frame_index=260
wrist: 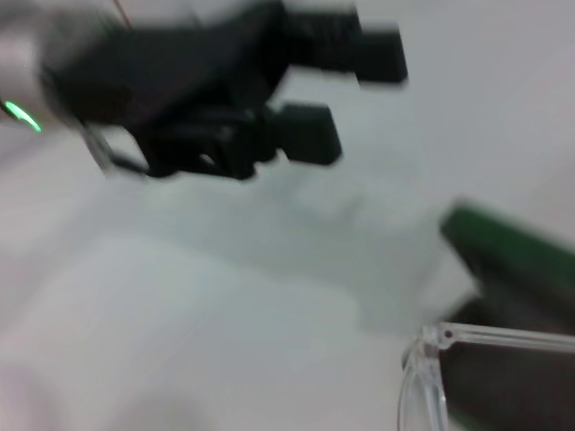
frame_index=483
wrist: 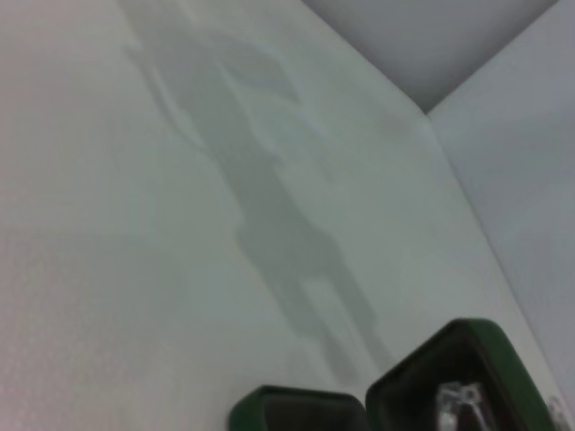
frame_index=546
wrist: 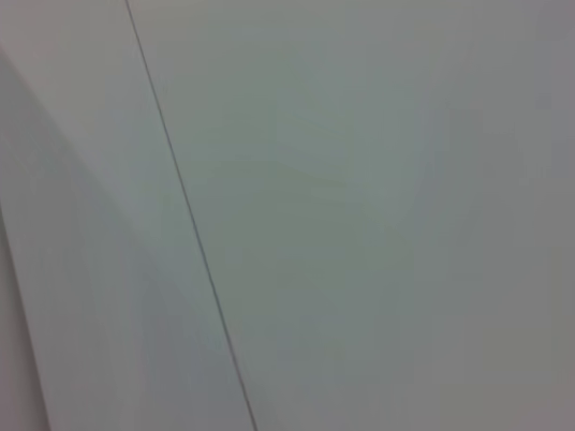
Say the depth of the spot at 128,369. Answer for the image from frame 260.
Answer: Around 38.8 centimetres.
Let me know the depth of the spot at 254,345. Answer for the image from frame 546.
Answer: Around 52.8 centimetres.
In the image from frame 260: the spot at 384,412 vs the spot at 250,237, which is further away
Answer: The spot at 250,237.
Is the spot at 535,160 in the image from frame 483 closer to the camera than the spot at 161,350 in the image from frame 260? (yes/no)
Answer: No.
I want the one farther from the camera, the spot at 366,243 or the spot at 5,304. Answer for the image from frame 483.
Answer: The spot at 366,243.
